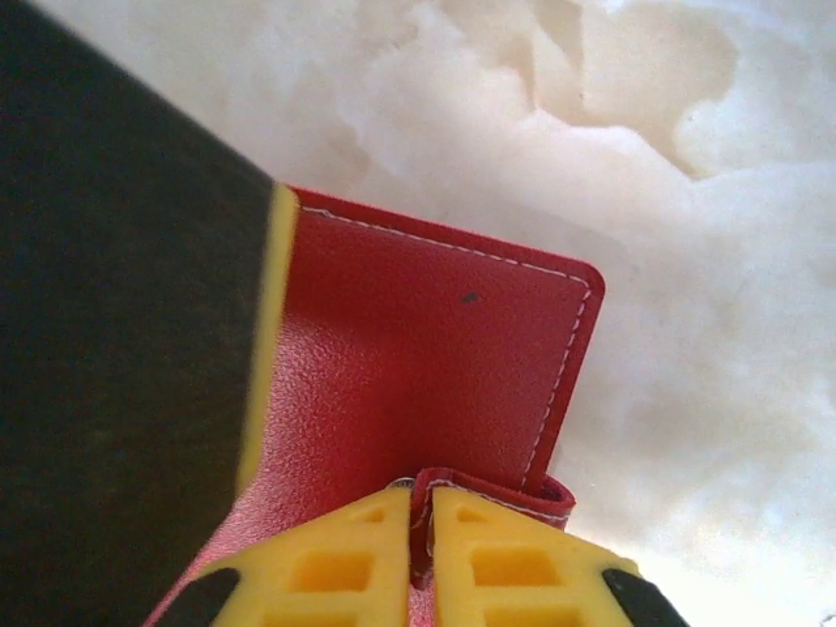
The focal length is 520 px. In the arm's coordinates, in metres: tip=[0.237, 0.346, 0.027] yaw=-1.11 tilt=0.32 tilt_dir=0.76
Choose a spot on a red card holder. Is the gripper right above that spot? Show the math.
Red card holder: at (434, 340)
Going straight down, the gripper lands at: (427, 480)
Error right in the image ≈ 0.001 m
Error up in the image ≈ 0.030 m
Image right, in the arm's axes = (cos(yaw), sin(yaw)) = (cos(-1.11), sin(-1.11)) = (0.445, -0.896)
Image up, in the arm's axes = (-sin(yaw), cos(yaw)) = (0.896, 0.445)
Move = error right × image right + error up × image up = 0.001 × (0.445, -0.896) + 0.030 × (0.896, 0.445) = (0.027, 0.012) m
Target = tip + move = (0.237, 0.346) + (0.027, 0.012) = (0.264, 0.358) m
Distance to move = √(0.027² + 0.012²) = 0.030 m
Lined up (within 0.02 m)? 0.030 ≥ 0.02, so no
